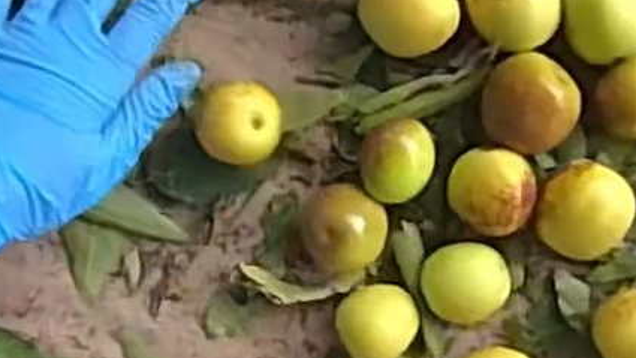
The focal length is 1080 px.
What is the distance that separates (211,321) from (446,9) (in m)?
0.171

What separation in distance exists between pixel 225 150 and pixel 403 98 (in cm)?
8.0

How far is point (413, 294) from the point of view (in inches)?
18.32

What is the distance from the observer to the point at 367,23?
17.82 inches

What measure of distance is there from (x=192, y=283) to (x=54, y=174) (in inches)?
3.76

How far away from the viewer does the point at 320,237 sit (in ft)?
1.469

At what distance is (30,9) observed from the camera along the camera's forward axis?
437 millimetres

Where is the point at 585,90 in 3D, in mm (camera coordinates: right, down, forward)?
(114, -37, 460)

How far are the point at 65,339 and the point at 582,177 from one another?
0.238m

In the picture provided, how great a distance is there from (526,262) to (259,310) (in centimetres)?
11.9

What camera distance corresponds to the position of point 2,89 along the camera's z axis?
0.420m

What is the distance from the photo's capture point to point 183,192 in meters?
0.475

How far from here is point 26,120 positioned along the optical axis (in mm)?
415

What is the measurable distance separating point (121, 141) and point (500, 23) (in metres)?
0.161

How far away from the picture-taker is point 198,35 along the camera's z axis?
0.476 meters

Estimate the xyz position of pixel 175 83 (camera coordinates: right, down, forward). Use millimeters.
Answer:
(-58, -39, 441)

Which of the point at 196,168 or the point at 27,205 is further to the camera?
the point at 196,168

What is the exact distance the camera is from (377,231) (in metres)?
0.458

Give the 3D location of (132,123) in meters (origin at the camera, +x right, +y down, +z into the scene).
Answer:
(-0.075, -0.022, 0.434)

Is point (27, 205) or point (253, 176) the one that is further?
point (253, 176)
